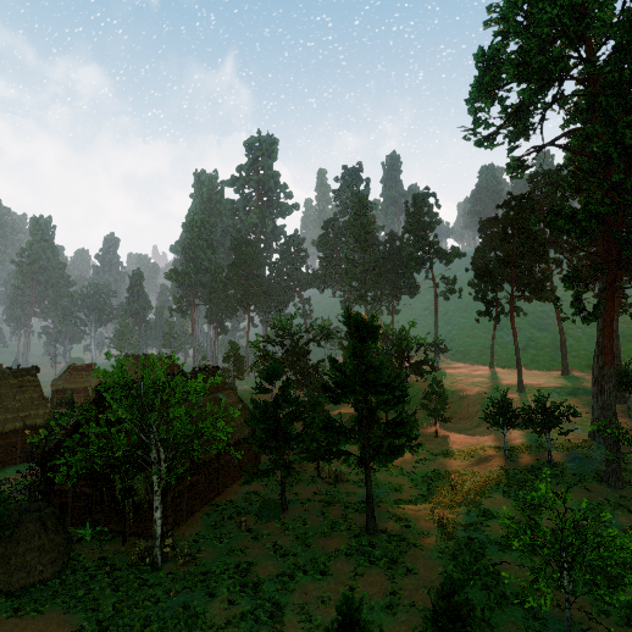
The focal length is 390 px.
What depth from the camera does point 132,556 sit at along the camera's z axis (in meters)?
19.5

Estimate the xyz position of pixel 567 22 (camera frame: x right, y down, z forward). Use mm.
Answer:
(17189, -19983, 25455)

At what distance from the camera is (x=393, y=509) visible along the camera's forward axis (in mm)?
22414

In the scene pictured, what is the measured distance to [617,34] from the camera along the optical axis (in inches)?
976

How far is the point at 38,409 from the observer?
120 ft

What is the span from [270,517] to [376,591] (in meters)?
8.18

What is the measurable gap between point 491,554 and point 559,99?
3655 centimetres

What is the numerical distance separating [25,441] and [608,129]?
51403 millimetres

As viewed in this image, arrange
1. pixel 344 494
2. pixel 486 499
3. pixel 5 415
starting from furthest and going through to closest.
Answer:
pixel 5 415 > pixel 344 494 > pixel 486 499

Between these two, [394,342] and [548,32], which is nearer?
[548,32]

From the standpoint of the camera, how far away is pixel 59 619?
16.2 metres

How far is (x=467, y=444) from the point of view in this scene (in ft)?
123

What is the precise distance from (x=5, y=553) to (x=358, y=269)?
205ft

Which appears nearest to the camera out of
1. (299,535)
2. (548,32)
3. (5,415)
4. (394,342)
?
(299,535)

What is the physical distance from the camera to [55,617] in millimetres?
16233

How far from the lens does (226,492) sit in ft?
90.4

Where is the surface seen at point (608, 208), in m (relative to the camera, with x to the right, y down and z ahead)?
(19.26, -7.13, 24.97)

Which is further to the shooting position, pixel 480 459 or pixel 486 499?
pixel 480 459

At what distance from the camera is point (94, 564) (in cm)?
1964

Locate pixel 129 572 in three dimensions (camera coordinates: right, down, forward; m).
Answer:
(-8.64, 11.96, 18.89)

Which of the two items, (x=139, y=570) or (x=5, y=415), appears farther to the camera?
(x=5, y=415)

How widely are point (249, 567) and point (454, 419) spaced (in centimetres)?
3403

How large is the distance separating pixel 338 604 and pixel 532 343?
7457cm
